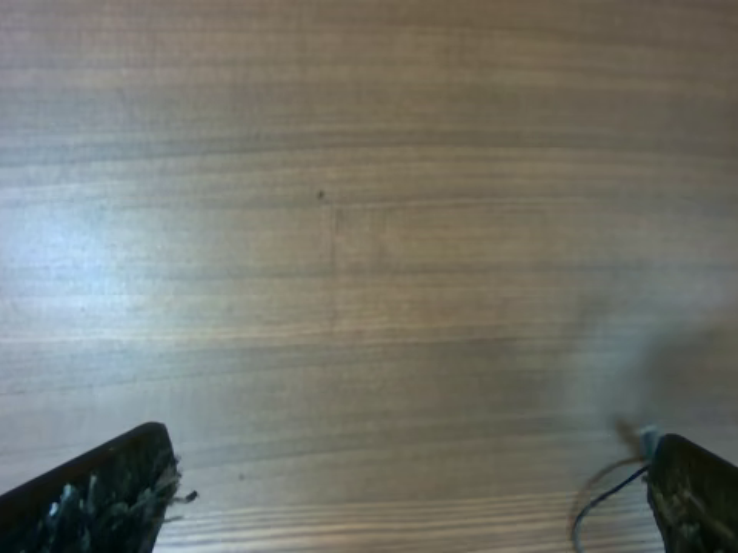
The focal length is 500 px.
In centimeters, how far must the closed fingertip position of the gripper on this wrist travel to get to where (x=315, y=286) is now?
29.2

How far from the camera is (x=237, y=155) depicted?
38.2cm

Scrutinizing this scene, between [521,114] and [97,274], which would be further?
[521,114]

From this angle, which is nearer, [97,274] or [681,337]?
[97,274]

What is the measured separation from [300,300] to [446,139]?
0.170m

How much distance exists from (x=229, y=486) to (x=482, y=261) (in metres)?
0.252

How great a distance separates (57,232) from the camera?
1.220ft

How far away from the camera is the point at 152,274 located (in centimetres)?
37.5

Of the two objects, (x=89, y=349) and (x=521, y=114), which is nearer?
(x=89, y=349)

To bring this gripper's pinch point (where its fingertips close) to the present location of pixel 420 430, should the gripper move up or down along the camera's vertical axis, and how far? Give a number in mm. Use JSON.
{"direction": "down", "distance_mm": 85}

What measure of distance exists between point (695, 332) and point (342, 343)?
11.84 inches

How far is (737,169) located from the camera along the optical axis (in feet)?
1.345

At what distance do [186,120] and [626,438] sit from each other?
42.7cm

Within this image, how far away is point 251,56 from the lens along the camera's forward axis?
1.268ft

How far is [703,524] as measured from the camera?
0.245 feet

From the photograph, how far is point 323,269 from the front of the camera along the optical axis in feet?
1.255

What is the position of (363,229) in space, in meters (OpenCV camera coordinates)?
(-0.003, -0.036, 0.386)

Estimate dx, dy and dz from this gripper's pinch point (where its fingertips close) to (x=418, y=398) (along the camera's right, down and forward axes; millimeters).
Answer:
(30, 60, 288)

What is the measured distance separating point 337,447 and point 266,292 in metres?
0.127

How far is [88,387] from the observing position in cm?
36.8

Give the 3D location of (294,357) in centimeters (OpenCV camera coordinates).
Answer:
(-5.4, 6.0, 37.8)

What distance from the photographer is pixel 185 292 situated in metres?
0.375

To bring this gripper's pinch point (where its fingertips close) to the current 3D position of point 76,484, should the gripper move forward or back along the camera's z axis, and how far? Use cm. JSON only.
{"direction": "back", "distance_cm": 2.2}

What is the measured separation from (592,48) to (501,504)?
385 millimetres

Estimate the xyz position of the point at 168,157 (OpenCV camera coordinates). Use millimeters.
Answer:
(-145, -87, 379)
